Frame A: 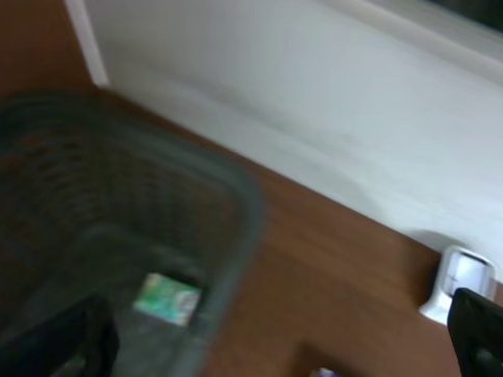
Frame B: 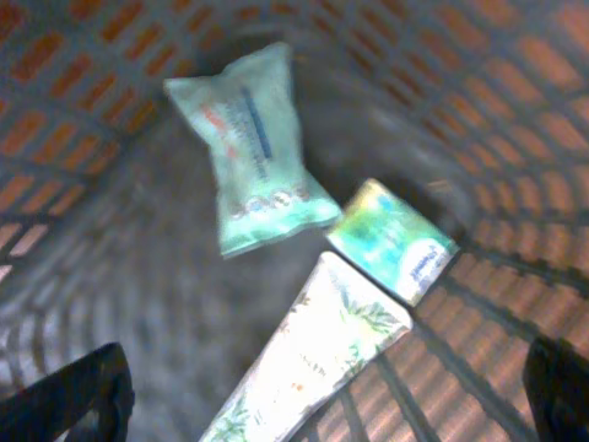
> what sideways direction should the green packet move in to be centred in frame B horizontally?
Left.
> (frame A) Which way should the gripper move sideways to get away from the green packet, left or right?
Right.
